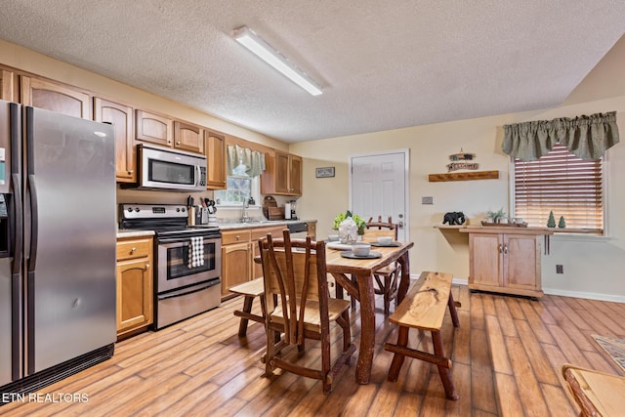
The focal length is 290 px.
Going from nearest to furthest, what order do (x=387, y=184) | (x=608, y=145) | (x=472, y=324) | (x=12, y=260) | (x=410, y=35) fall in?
(x=12, y=260), (x=410, y=35), (x=472, y=324), (x=608, y=145), (x=387, y=184)

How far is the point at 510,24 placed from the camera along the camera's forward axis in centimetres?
206

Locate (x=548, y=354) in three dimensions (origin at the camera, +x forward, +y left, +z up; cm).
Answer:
(222, -180, -111)

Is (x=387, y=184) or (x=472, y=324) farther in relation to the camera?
(x=387, y=184)

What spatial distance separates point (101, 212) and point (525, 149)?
4.71 meters

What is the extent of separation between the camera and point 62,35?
7.20 ft

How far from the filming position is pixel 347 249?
247 cm

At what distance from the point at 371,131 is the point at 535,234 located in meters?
2.73

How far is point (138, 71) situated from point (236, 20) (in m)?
1.37

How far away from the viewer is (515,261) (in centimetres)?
360

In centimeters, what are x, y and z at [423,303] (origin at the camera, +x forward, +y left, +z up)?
(211, -80, -68)

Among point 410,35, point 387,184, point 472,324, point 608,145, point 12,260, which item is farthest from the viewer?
point 387,184

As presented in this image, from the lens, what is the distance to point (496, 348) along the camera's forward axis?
233 cm

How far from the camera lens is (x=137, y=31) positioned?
2.15 m

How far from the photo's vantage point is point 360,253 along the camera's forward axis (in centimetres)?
215

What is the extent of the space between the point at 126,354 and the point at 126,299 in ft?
1.42

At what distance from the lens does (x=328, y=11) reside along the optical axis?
192cm

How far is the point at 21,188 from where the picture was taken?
177 centimetres

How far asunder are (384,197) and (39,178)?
4213mm

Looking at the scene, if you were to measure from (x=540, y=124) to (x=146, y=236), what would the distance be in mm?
4744

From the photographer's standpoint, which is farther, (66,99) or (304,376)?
(66,99)

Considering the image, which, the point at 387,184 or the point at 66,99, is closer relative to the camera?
the point at 66,99

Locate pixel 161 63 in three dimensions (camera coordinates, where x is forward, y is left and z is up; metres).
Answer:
(2.62, 1.36, 1.30)
